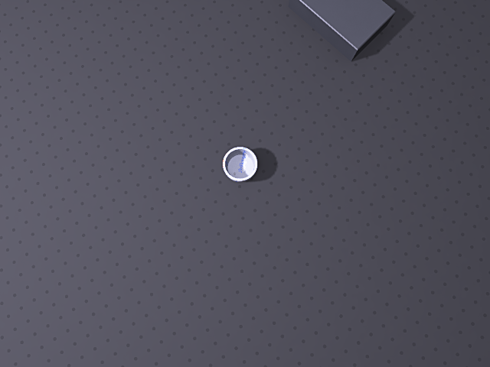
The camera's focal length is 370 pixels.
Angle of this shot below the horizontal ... 82°
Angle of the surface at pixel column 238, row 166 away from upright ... 90°
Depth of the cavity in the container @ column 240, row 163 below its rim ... 1.7 cm
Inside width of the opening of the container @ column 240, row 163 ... 2.7 cm
